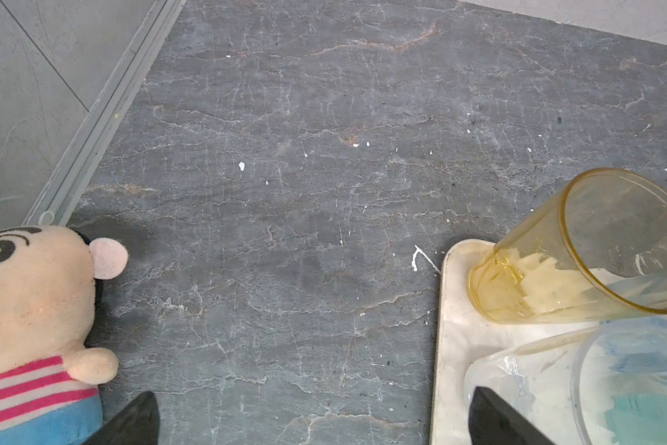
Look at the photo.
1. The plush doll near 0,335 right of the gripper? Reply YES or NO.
NO.
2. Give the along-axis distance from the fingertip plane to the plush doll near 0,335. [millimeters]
92 mm.
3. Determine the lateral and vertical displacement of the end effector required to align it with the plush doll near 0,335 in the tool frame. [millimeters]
199 mm to the left, 59 mm down.
